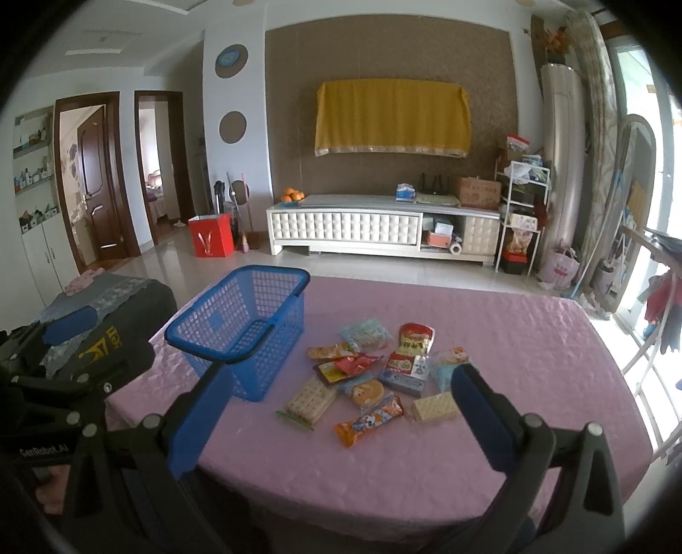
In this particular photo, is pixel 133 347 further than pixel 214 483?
No

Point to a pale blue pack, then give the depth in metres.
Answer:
(365, 335), 0.494 metres

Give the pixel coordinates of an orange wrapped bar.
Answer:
(369, 419)

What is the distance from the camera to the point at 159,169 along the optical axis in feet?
10.490

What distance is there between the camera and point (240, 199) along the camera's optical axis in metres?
2.203

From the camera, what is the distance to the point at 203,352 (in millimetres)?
319

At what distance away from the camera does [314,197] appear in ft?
6.640

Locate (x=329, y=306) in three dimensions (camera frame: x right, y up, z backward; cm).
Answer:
(-3.0, -4.0, -63.8)

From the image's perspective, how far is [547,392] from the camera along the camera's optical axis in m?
0.351

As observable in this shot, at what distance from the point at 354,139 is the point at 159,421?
208.9 centimetres

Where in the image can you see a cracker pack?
[310,401]

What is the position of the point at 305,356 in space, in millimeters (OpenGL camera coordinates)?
(-71, -128, -490)

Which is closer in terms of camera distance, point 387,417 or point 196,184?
point 387,417

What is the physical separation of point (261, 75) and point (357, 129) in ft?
3.419

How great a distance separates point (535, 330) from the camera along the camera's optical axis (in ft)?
1.653

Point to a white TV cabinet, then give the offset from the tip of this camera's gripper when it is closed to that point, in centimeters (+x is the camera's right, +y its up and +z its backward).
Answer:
(383, 230), offset (29.8, 46.4, -168.8)

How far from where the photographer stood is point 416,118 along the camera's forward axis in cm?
159.0

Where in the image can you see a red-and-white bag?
(415, 341)

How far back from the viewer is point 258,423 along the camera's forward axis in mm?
357

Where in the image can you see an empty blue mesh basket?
[252,379]

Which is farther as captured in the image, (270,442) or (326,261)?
(326,261)

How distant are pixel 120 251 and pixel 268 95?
2540 mm

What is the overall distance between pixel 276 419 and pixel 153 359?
11.87 inches
